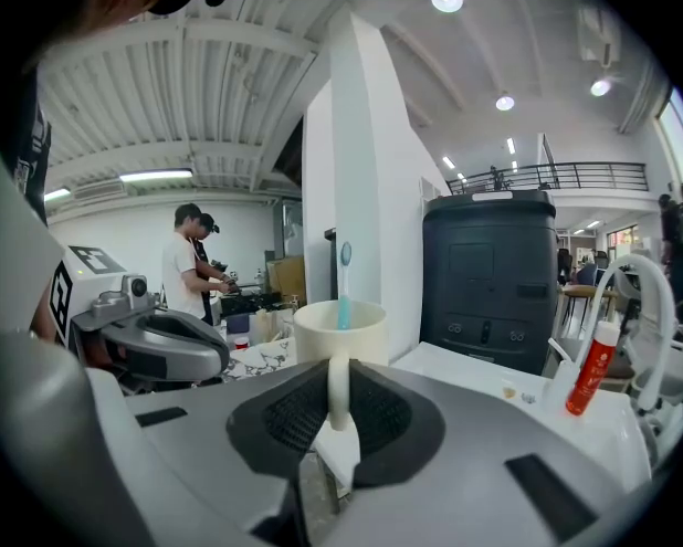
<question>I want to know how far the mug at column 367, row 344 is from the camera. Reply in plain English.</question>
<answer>I'd estimate 11.3 centimetres.</answer>
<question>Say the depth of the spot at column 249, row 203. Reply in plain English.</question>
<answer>Looks like 312.2 centimetres.</answer>
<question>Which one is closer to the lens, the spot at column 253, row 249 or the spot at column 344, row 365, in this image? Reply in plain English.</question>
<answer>It's the spot at column 344, row 365.</answer>
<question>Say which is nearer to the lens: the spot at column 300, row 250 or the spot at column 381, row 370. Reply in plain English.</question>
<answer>That's the spot at column 381, row 370.</answer>
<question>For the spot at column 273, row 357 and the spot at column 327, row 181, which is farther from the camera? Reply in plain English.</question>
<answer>The spot at column 327, row 181, it's more distant.</answer>
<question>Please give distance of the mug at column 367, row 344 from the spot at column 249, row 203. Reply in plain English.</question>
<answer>Somewhere around 389.7 centimetres.</answer>
